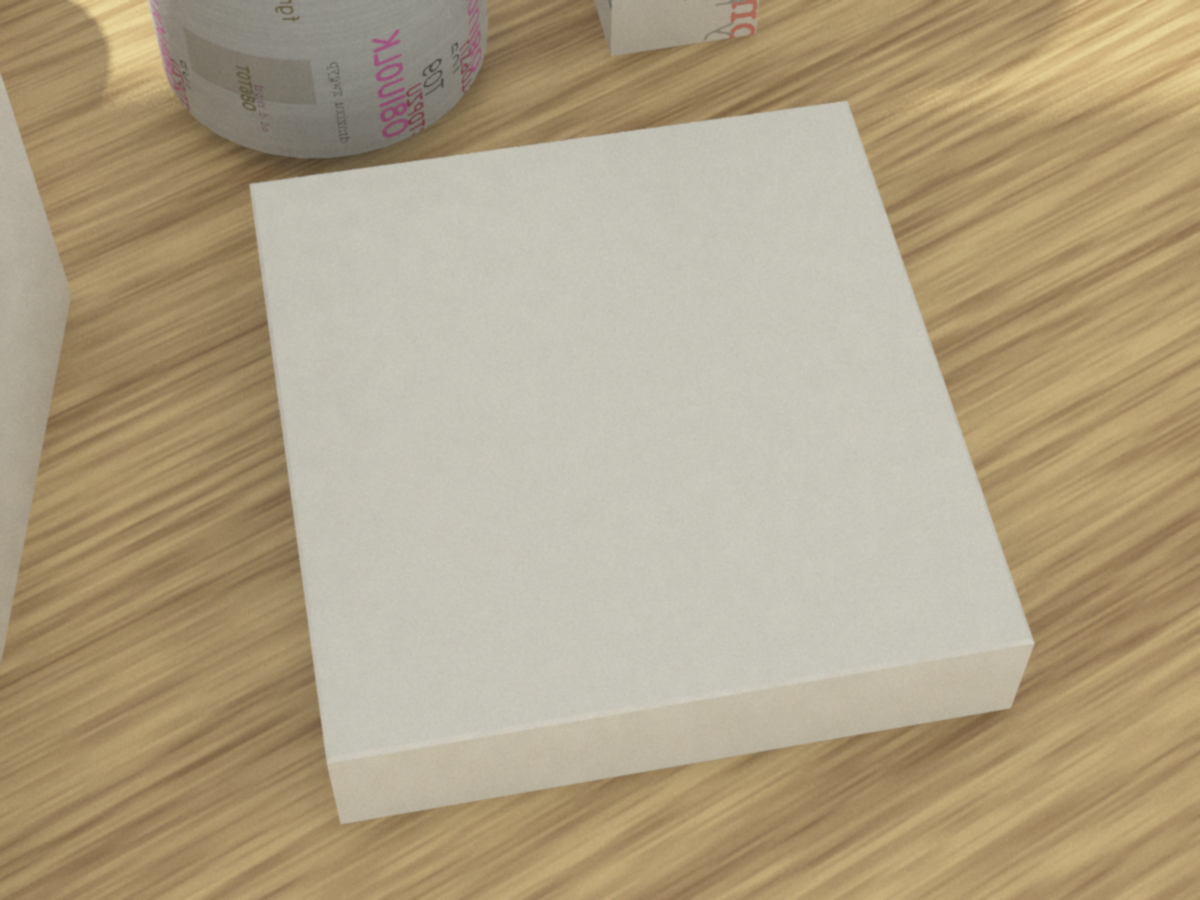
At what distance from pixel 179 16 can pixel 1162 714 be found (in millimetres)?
253

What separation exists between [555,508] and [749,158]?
98 mm

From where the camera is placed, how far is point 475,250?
1.466ft

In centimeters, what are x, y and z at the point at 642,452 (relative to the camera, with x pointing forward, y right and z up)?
(41.9, 0.8, 0.0)

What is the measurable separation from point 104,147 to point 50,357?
0.214ft

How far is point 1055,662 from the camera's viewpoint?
1.398 ft

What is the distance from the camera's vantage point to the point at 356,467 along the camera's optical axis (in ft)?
1.37

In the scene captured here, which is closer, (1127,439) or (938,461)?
(938,461)

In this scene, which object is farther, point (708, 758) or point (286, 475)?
point (286, 475)

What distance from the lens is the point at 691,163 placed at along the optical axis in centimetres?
46.1

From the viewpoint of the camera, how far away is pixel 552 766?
402 mm

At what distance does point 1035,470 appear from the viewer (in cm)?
45.1

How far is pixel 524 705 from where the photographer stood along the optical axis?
389 mm

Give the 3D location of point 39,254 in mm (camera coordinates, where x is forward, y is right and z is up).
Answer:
(448, -117, 41)

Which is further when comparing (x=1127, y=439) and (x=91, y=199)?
(x=91, y=199)

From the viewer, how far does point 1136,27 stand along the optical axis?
52.3 centimetres

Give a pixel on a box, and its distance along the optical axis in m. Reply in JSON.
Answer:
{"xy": [620, 462], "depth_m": 0.418}
